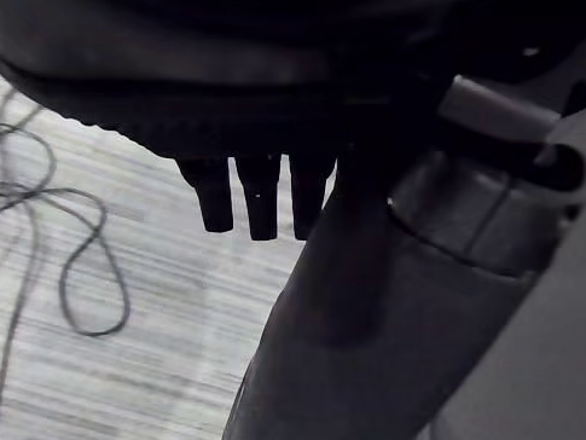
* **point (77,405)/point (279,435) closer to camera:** Point (279,435).
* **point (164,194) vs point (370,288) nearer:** Point (370,288).
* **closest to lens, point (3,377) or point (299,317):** Point (299,317).
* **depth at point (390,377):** 2.3 in.
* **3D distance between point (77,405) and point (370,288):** 25.4 in.
